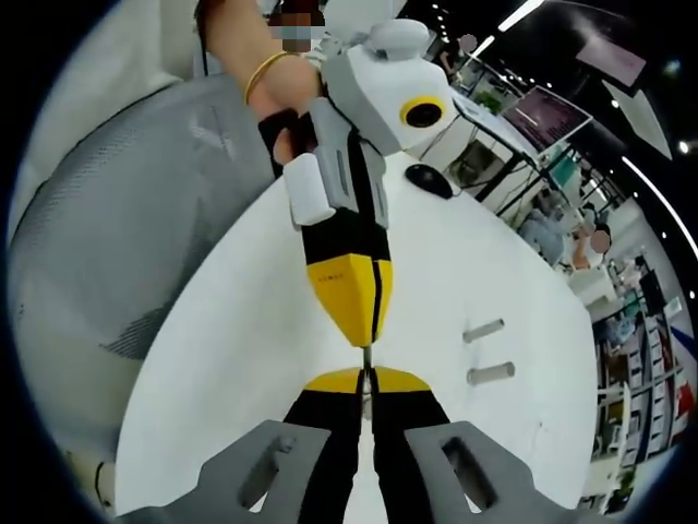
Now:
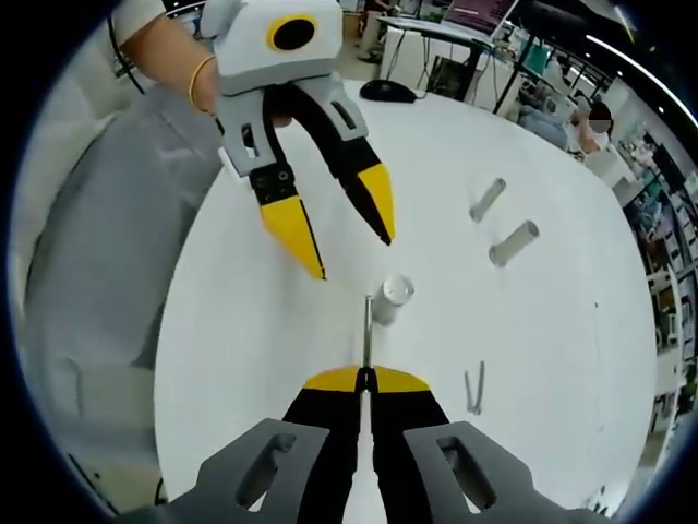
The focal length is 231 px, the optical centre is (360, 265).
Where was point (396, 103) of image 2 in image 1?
[433, 195]
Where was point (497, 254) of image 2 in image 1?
[474, 376]
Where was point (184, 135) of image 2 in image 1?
[232, 144]
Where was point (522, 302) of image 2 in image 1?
[479, 417]
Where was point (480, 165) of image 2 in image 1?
[484, 285]
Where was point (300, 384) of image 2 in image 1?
hidden
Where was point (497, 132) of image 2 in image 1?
[507, 250]
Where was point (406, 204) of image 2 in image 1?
[414, 313]
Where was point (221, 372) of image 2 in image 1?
[207, 416]
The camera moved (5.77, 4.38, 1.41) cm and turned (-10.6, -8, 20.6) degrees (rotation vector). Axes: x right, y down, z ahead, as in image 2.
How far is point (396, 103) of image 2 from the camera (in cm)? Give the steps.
Match in image 1: (433, 195)
Lens distortion: too large to triangulate
Depth by eye ≈ 35.9 cm
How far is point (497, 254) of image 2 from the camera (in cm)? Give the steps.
Match in image 1: (474, 376)
Lens distortion: too large to triangulate
Depth by eye ≈ 22.1 cm
